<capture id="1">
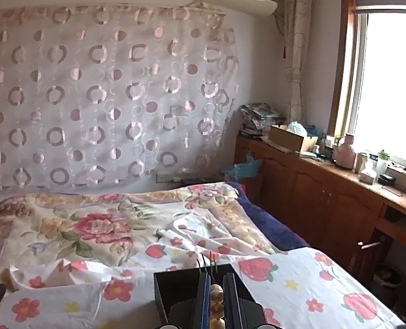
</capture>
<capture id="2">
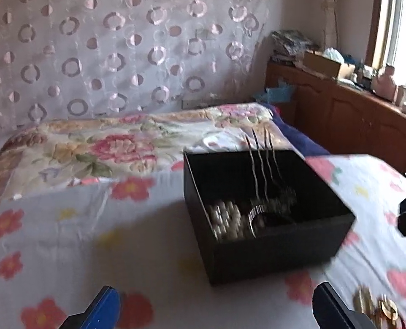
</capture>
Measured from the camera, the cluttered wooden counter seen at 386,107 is 1.15 meters away.
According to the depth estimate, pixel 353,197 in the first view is 1.33 meters from the camera.
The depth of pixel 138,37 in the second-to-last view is 1.84 meters.
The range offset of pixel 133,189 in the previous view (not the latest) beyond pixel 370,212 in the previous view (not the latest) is 0.95 meters.
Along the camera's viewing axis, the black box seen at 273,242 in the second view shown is 0.17 meters out.
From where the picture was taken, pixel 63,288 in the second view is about 0.18 meters away.
